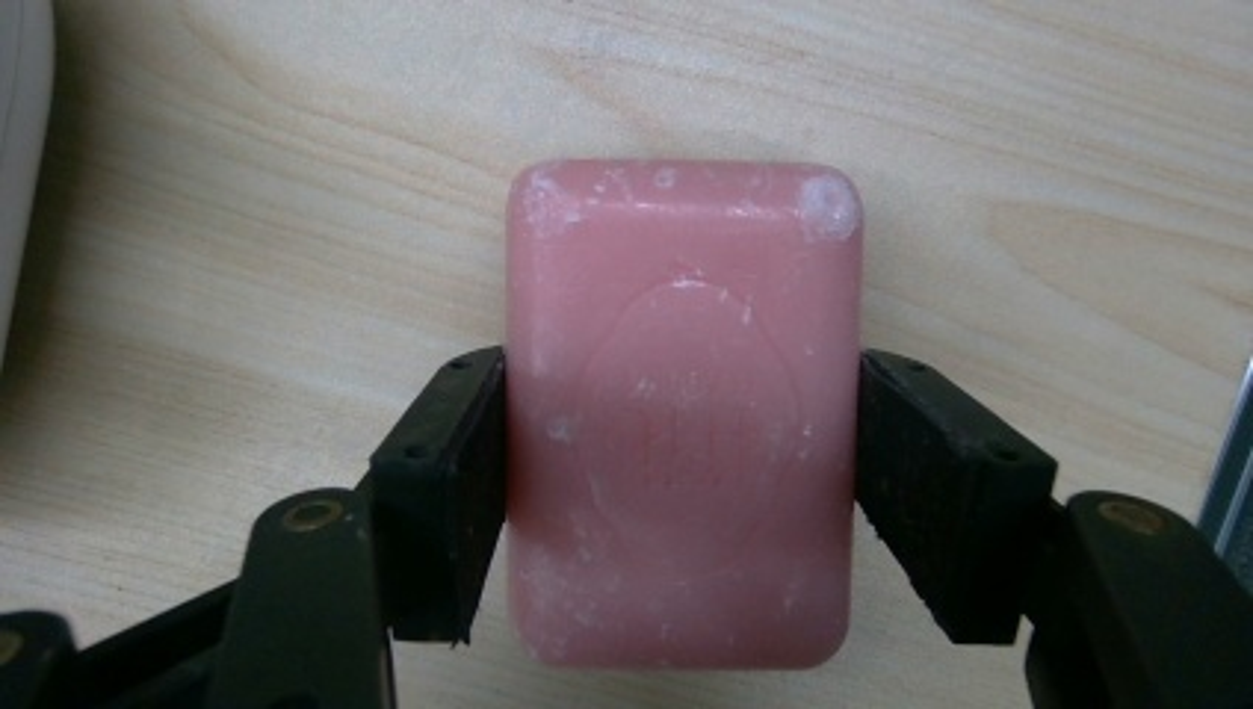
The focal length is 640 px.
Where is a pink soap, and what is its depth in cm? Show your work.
Pixel: (684, 261)
Edges: (685, 163), (685, 666)
Apparent span = 666 - 163 = 503 px
Physical span ≈ 6.5 cm
Distance from the camera = focal length × physical span / apparent span = 640 × 6.5 / 503 = 8.3 cm
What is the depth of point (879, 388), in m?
0.083
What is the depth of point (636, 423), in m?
0.081
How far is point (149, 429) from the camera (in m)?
0.118
